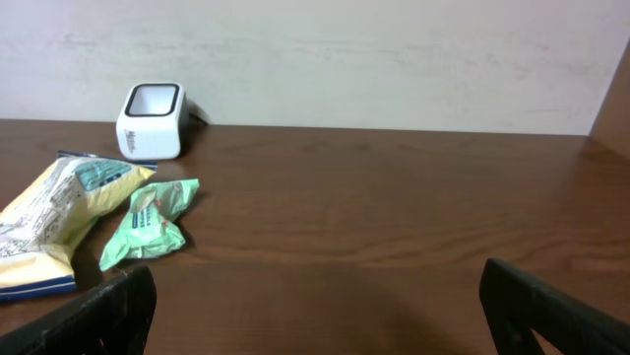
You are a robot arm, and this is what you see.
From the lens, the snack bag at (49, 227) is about 28.0 centimeters away.
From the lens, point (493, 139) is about 59.0 centimeters away.
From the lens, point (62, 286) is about 26.0 centimeters away.
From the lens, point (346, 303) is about 27.9 centimeters away.
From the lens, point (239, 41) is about 53.5 centimeters away.
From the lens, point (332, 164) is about 49.2 centimeters away.
